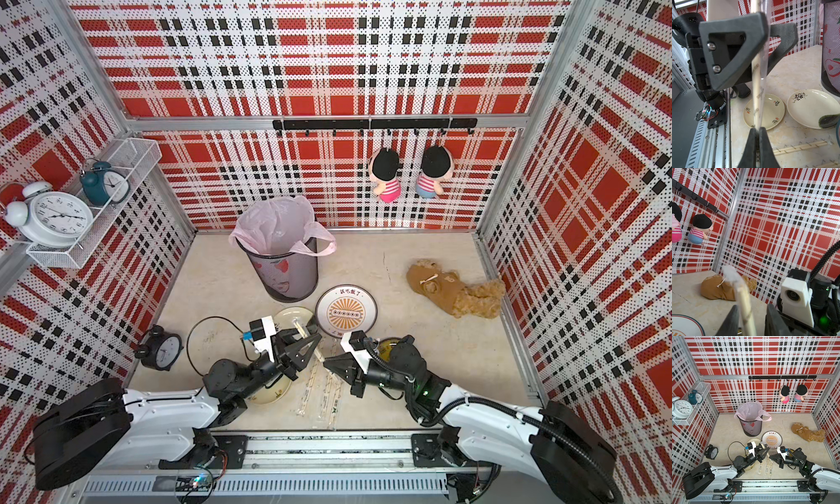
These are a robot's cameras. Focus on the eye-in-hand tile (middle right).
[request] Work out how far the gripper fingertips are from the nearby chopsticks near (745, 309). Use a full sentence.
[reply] The gap from the gripper tips to the nearby chopsticks near (745, 309) is around 1.2 inches.
